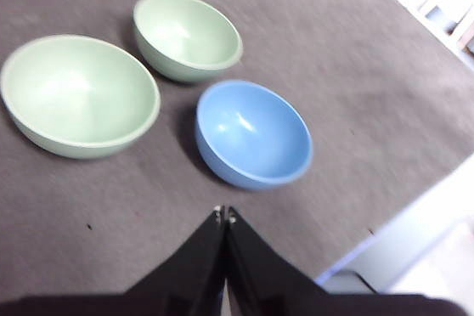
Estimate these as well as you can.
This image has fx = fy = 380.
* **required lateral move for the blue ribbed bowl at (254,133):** Right
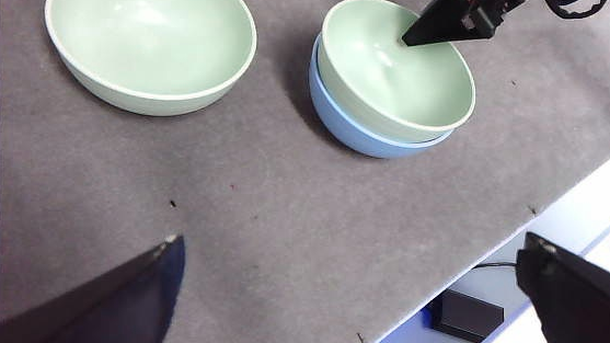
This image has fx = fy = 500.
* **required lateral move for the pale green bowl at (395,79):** Right
